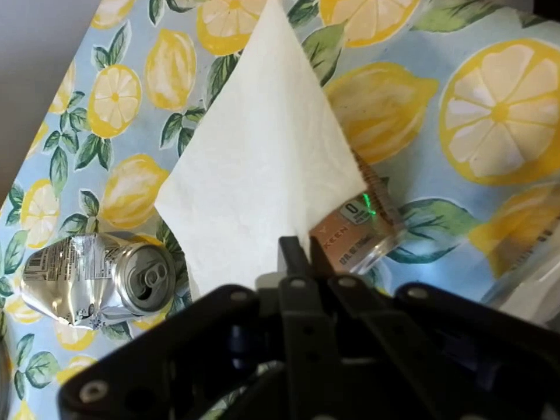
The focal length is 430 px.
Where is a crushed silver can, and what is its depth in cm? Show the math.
Pixel: (98, 277)
Edges: (95, 233), (101, 325)
Apparent span = √((101 − 95)² + (325 − 233)²) = 92 px
Physical span ≈ 7.9 cm
Depth = focal length × physical span / apparent span = 430 × 7.9 / 92 = 36.9 cm
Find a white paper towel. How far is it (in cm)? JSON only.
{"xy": [264, 175], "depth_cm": 18.1}
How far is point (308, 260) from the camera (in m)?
0.144
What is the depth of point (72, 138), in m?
0.464
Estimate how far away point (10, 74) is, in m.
1.352
